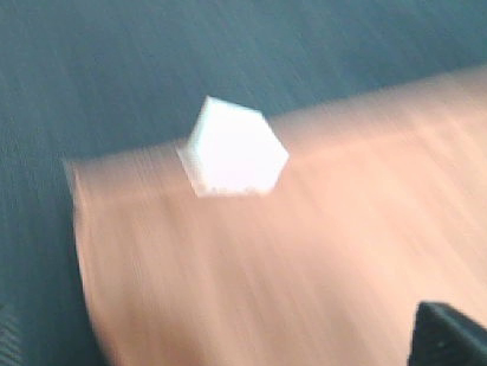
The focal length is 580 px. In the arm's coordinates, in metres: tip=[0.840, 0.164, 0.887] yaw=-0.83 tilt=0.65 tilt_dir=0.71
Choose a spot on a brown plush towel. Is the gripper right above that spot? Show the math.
Brown plush towel: at (466, 177)
Spot straight below the gripper: (197, 357)
Offset right in the picture ≈ 0.129 m
Offset up in the picture ≈ 0.086 m
Picture right, in the arm's axes = (cos(yaw), sin(yaw)) = (cos(-0.83), sin(-0.83)) = (0.675, -0.738)
Picture up, in the arm's axes = (-sin(yaw), cos(yaw)) = (0.738, 0.675)
Move = offset right * picture right + offset up * picture up = 0.129 * (0.675, -0.738) + 0.086 * (0.738, 0.675) = (0.151, -0.037) m
Target = tip + move = (0.840, 0.164) + (0.151, -0.037) = (0.991, 0.127) m
Distance to move = sqrt(0.151^2 + (-0.037)^2) = 0.155 m
Lined up (within 0.02 m)? 0.155 >= 0.02, so no
